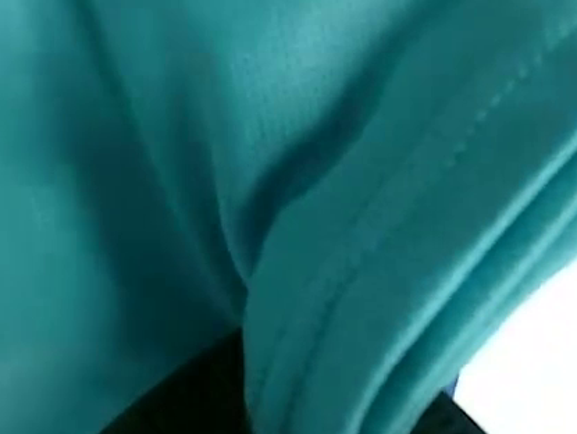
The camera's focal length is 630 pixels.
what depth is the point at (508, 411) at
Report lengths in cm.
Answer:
That's 27.2 centimeters.
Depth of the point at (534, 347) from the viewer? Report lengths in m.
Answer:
Depth: 0.278 meters.
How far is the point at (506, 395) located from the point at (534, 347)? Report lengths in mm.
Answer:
Roughly 26 millimeters.
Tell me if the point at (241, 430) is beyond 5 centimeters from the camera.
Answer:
Yep
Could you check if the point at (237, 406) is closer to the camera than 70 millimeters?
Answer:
Nope
